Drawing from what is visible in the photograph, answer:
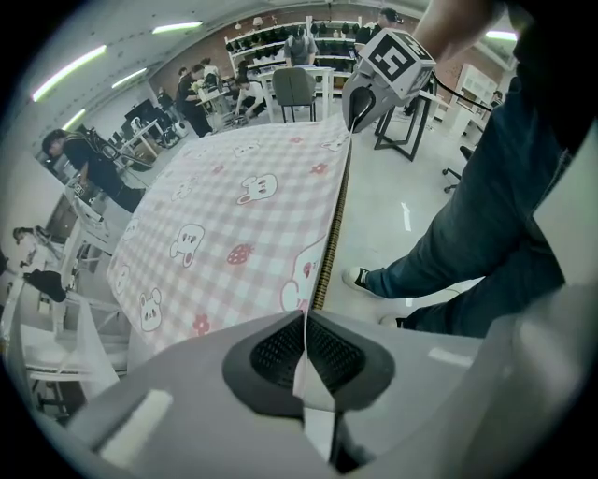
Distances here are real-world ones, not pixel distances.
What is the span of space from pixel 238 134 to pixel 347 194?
3.099 ft

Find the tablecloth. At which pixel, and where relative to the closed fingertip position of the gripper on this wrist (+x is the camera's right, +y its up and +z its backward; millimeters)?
[234,206], offset (-120, 112, -111)

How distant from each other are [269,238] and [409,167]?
1.812m

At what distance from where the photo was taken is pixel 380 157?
130.2 centimetres

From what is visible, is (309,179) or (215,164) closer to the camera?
(309,179)

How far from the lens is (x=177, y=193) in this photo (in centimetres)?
26.5

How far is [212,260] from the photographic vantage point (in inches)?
7.11

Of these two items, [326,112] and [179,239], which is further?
[326,112]

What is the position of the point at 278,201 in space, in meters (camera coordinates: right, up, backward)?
(-0.033, 0.060, -0.211)

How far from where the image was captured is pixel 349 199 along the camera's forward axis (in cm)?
107.3

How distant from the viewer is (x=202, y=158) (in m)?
0.318

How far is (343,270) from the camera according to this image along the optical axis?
2.777ft

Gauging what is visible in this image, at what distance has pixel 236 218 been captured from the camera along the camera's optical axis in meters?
0.208

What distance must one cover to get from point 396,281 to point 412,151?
5.269 feet

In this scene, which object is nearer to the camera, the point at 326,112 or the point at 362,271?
the point at 362,271

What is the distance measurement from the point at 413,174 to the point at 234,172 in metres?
1.717

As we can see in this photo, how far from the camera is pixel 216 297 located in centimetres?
15.7

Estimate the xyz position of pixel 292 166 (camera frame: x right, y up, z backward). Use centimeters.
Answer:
(-1.4, 13.8, -24.5)
